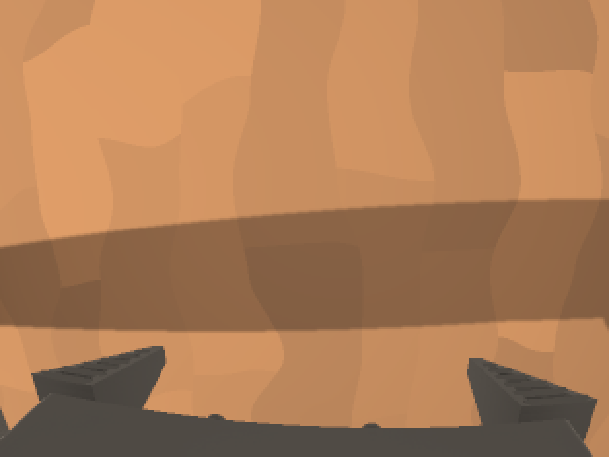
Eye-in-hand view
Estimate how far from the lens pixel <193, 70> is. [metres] ~0.179 m
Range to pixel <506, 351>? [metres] ~0.189 m
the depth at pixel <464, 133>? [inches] ~6.8 in
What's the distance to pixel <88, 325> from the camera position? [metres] ~0.206 m
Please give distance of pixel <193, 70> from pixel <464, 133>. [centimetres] ~12.5 cm
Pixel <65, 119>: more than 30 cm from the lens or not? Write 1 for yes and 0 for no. 0
